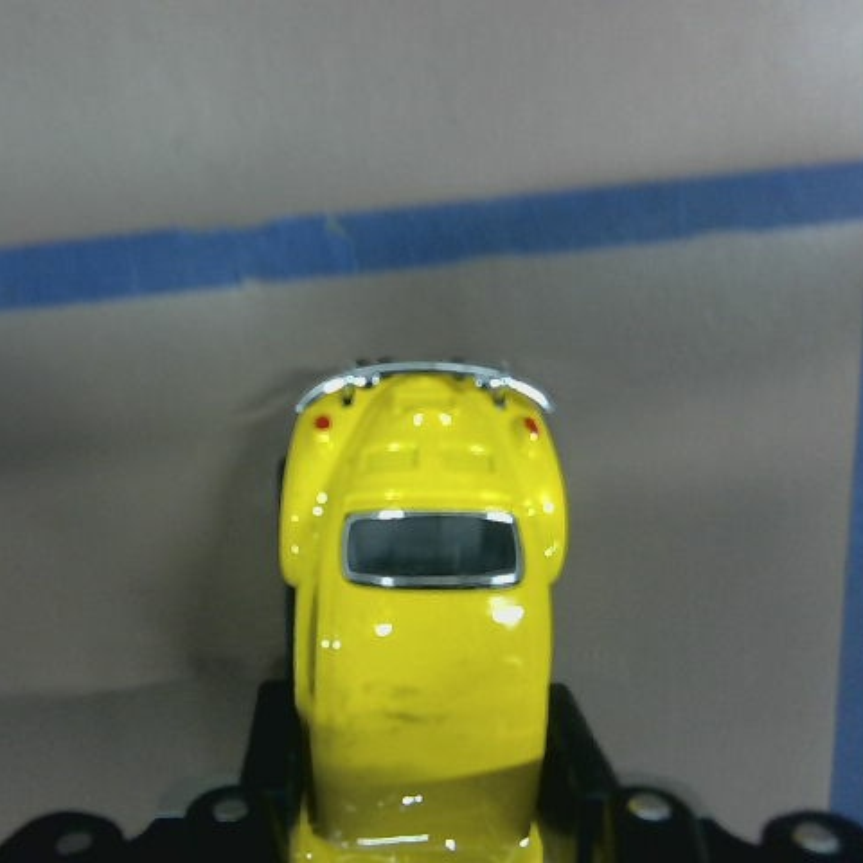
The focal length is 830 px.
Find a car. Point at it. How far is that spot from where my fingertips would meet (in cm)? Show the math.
Where the fingertips would meet: pixel (411, 733), depth ~ 16.0 cm
Car: pixel (423, 534), depth ~ 12.4 cm
Ahead = object depth - fingertip depth = 12.4 - 16.0 = -3.6 cm
Right of the fingertips ~ -0.1 cm
Down from the fingertips ~ -4.3 cm
Total distance = sqrt(ahead**2 + right**2 + down**2) = sqrt((-3.6)**2 + (-0.1)**2 + (-4.3)**2) = 5.6 cm
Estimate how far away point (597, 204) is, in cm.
13.8
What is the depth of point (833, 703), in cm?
17.0
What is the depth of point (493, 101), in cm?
13.3
